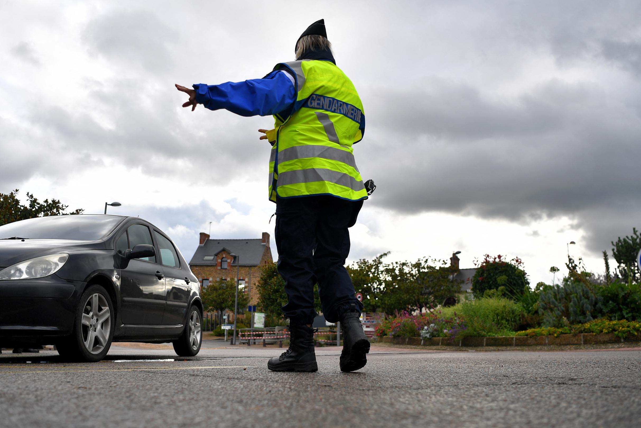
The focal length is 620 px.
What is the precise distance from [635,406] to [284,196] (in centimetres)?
224

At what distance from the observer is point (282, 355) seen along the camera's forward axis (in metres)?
3.69

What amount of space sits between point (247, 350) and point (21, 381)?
1882 centimetres

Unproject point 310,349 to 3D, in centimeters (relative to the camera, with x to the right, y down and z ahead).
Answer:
(-6, 80, 370)

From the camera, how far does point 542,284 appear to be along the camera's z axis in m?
13.8

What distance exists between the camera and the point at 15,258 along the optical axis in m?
4.75

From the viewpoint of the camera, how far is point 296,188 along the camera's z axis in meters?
3.67

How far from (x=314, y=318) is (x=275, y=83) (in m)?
1.42

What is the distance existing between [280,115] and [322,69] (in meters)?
0.42

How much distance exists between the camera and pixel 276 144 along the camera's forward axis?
396cm

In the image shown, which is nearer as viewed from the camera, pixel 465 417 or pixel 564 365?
pixel 465 417

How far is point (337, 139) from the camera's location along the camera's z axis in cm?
394

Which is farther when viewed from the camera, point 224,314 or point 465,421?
point 224,314

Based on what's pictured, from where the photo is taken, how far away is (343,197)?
375cm

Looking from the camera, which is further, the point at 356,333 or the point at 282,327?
the point at 282,327

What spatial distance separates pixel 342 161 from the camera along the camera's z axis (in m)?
3.87

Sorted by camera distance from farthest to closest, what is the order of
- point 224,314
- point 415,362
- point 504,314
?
point 224,314
point 504,314
point 415,362

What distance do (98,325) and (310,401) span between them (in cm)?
372

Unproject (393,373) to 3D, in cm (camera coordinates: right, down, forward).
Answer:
(40, 88, 342)

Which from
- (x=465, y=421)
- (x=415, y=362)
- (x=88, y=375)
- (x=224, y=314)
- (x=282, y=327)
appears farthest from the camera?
(x=224, y=314)

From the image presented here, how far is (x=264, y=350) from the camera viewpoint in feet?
67.1

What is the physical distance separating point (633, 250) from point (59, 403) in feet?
159

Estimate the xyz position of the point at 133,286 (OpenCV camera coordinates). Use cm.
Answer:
(-178, 69, 585)
